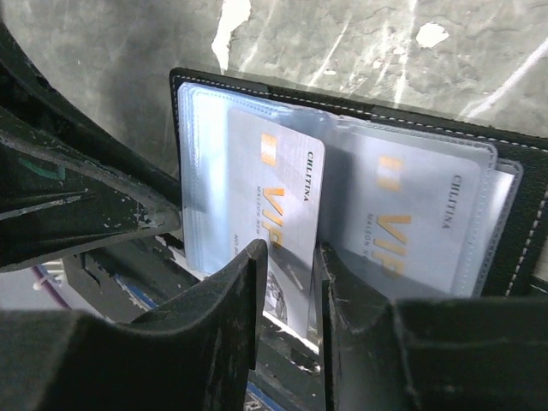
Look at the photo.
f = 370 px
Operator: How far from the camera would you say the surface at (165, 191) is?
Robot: ~7.3in.
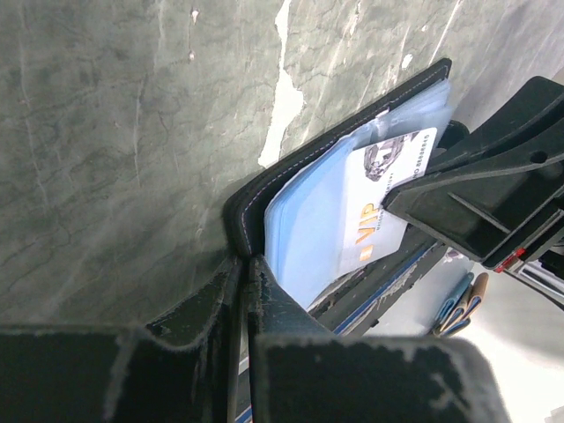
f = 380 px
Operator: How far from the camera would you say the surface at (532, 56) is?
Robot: ~13.5in.
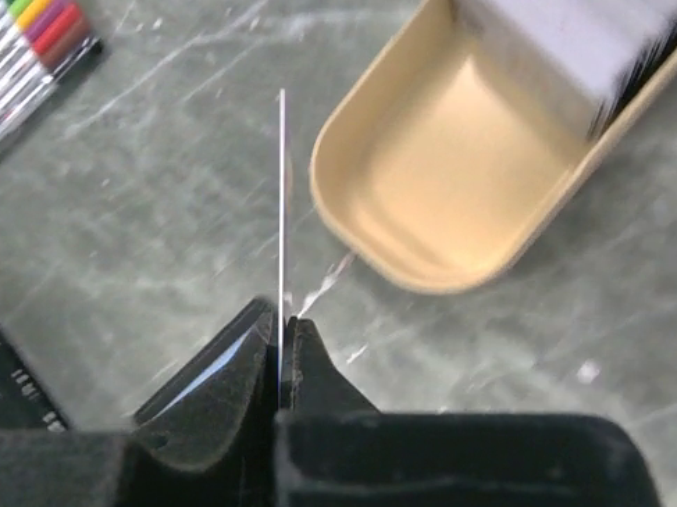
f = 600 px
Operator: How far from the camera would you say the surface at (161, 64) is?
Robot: ~14.2in.
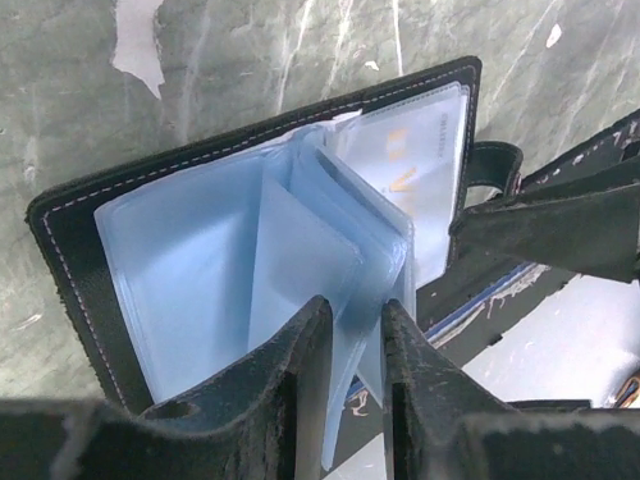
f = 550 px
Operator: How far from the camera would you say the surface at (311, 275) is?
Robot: ~6.1in.
